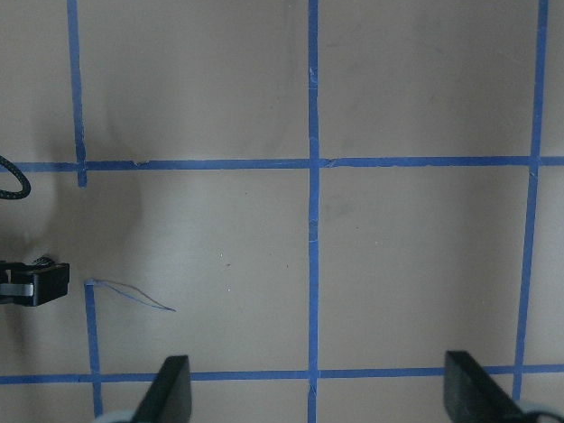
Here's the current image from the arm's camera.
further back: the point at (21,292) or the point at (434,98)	The point at (434,98).
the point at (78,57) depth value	16.9 inches.
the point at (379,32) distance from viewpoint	16.9 inches.
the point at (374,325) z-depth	18.6 inches.
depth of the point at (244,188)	17.7 inches.
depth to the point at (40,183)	17.5 inches.
